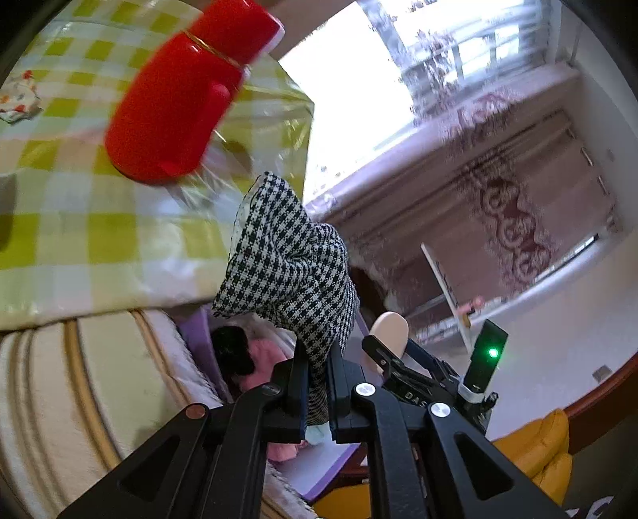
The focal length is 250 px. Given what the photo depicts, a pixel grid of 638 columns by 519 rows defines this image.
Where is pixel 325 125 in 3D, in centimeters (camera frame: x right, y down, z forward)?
(4.7, -66.4, 95.6)

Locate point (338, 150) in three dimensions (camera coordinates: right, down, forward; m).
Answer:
(0.116, -0.603, 1.092)

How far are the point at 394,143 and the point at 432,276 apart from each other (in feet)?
3.338

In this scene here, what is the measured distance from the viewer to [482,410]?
0.192 metres

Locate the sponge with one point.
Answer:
(389, 329)

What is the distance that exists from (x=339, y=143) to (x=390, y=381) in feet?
3.681

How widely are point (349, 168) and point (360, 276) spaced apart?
0.940 m

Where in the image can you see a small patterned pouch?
(18, 102)

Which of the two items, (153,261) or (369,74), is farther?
(369,74)

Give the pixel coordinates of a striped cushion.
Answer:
(80,399)

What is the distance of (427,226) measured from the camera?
1566 millimetres

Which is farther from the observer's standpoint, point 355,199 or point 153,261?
point 355,199

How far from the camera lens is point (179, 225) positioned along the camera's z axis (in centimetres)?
24.1

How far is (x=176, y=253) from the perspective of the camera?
22.6cm

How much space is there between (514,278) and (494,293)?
0.201 metres

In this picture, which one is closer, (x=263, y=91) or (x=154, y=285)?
(x=154, y=285)

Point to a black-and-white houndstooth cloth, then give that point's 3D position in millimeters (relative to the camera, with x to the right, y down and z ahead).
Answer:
(291, 264), at (-9, -4, 97)

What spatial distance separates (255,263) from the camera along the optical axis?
8.4 cm

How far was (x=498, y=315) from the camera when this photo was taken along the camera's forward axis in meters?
1.476

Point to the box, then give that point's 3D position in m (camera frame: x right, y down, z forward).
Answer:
(195, 331), at (-0.108, 0.052, 0.203)

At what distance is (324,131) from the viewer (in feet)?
3.263

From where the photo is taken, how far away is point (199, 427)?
56 millimetres
